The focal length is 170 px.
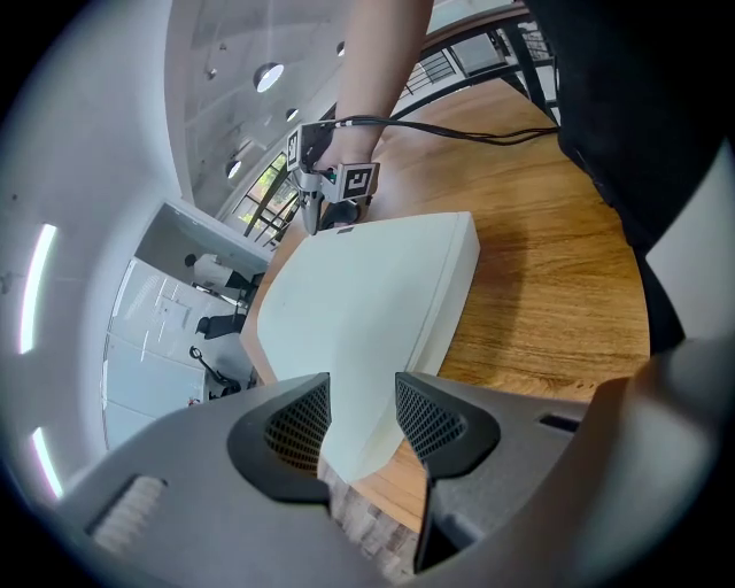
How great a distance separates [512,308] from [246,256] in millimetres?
3578

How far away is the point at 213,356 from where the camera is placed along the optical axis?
6.807ft

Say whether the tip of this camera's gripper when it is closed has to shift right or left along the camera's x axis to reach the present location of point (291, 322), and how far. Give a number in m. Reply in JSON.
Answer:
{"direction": "left", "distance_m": 0.115}

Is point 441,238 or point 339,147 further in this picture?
point 339,147

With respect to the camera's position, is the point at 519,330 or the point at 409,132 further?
the point at 409,132

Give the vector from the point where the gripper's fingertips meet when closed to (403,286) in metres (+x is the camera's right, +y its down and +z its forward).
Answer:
(0.027, -0.058, 0.040)

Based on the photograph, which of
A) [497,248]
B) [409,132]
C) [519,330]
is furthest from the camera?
[409,132]

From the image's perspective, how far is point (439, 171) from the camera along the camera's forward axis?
0.258 m

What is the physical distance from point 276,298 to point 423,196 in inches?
12.55

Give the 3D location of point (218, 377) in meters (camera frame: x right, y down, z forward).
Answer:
(-1.950, 1.156, 1.768)

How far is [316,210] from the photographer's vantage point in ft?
0.927

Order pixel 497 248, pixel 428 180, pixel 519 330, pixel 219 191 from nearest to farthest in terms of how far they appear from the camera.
pixel 519 330
pixel 497 248
pixel 428 180
pixel 219 191

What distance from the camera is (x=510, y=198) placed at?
0.515 feet

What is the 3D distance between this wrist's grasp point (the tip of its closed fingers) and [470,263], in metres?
0.130

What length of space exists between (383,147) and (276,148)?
21.063 feet

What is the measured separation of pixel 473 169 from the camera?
209 millimetres

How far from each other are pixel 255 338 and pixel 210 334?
83.00 inches

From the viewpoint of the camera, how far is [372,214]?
343 mm

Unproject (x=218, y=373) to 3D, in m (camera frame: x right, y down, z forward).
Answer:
(-1.984, 1.129, 1.811)

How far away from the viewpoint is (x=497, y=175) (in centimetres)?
17.7

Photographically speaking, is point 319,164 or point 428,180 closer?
point 319,164

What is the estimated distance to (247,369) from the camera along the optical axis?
2.443 metres

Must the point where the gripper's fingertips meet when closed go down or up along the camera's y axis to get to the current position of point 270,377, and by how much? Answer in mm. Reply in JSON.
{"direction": "down", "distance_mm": 145}

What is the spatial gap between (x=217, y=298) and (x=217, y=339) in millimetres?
643

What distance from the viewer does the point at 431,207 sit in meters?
0.240

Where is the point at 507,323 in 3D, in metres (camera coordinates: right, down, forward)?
(0.126, 0.028, 0.126)

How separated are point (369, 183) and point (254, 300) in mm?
746
